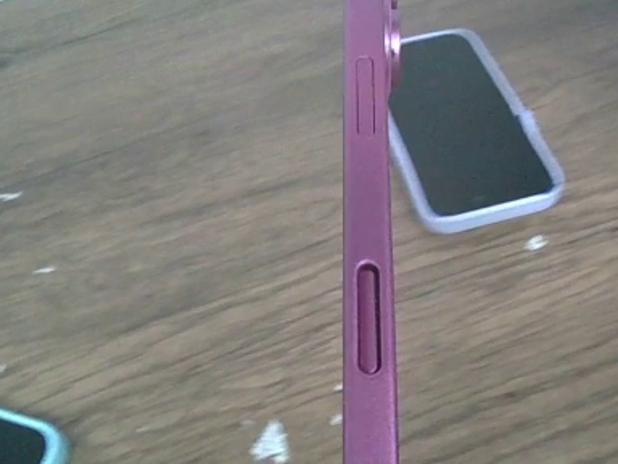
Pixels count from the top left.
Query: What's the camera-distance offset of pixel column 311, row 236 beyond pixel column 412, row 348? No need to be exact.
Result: 0.05 m
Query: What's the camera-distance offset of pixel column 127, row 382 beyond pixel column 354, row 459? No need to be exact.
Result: 0.22 m
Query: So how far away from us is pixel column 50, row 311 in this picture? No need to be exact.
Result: 0.34 m
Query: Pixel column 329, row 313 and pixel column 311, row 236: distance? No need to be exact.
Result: 0.05 m
